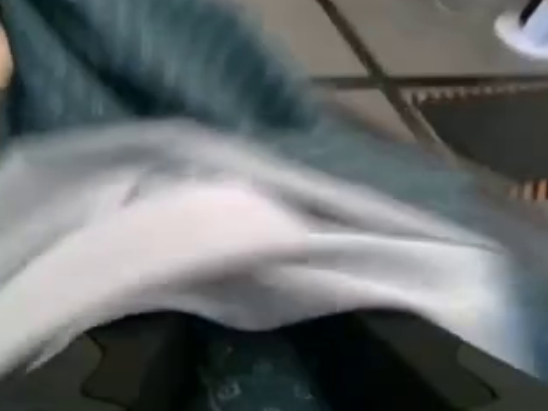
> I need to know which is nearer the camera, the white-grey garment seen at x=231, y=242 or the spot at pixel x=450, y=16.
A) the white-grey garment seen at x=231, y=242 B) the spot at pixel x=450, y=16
A
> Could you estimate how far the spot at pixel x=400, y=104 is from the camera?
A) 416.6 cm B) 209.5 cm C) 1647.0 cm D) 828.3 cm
B
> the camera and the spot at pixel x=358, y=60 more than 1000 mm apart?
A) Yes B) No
A
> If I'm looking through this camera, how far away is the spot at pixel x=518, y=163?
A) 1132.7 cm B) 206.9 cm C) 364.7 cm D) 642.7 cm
B
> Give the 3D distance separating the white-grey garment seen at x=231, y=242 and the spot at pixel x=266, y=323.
1.5 cm
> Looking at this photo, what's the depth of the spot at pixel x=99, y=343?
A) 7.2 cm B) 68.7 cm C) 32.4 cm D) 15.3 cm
A
